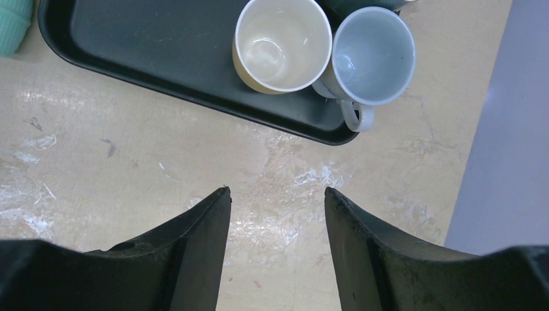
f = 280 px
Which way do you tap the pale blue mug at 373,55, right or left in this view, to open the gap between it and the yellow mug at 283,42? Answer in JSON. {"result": "right"}
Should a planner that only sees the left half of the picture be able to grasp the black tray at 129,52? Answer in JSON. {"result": "yes"}
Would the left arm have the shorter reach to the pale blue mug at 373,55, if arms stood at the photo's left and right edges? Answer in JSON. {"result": "no"}
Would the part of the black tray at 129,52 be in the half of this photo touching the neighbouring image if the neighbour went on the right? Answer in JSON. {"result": "no"}
